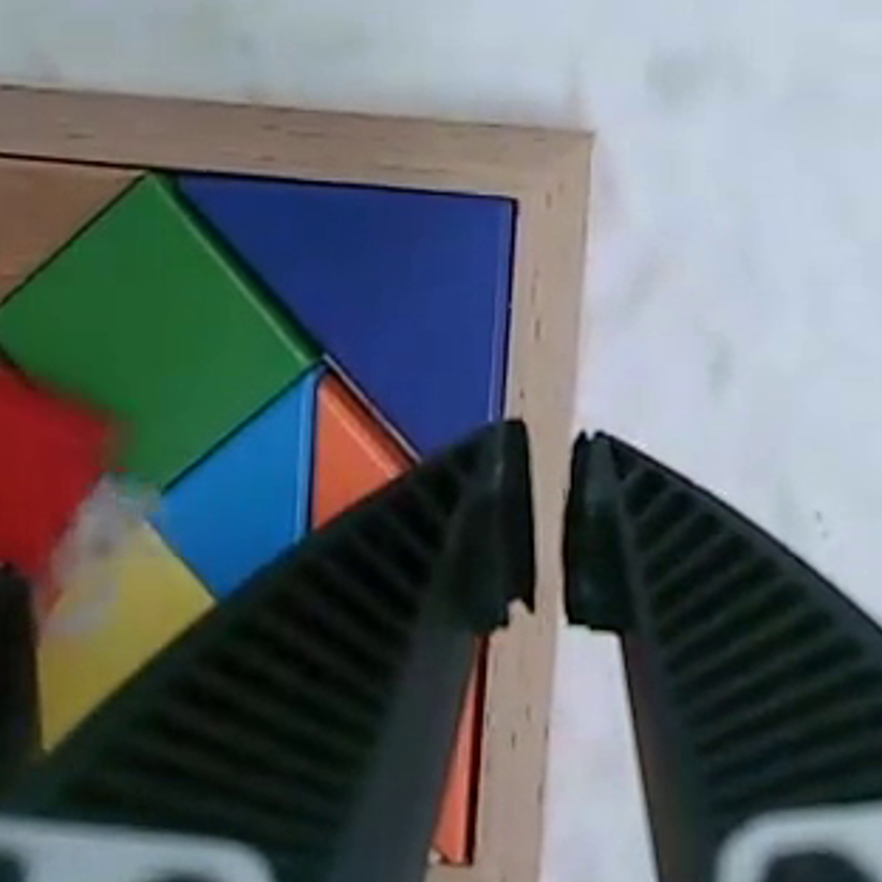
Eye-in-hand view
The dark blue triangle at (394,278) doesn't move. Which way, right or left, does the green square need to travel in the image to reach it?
right

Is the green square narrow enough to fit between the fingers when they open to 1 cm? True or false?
false

